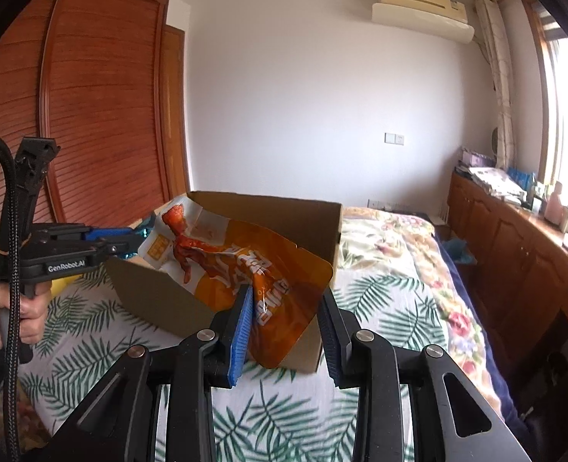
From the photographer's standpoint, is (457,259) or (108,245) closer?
(108,245)

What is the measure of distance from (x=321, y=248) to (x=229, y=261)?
29.3 cm

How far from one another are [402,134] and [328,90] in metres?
0.678

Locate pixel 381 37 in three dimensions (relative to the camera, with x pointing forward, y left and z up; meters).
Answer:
(1.270, -0.762, 1.505)

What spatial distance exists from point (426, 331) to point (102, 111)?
123.1 centimetres

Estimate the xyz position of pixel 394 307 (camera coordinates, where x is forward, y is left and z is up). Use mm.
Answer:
(313, -165, -113)

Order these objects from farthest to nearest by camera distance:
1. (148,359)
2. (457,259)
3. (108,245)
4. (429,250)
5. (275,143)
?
(275,143)
(457,259)
(429,250)
(108,245)
(148,359)

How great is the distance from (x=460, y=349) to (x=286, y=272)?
2.151ft

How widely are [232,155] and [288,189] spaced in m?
0.588

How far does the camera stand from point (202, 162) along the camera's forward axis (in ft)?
6.856

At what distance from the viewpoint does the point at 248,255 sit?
130mm

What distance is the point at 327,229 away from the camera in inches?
15.30

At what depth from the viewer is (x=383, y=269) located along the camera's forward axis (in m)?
0.804

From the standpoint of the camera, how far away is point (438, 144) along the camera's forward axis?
60.05 inches

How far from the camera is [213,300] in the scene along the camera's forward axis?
13.0cm

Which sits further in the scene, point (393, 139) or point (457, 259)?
point (393, 139)

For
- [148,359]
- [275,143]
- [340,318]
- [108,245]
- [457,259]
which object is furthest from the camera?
[275,143]

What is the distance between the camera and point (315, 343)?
0.202 meters

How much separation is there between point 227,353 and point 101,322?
343 millimetres

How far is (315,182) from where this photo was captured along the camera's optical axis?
1952 millimetres

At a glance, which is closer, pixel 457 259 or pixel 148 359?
pixel 148 359

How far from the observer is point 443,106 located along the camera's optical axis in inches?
53.91

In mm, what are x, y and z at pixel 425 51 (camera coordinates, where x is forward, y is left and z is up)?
(1209, -1126, 1419)
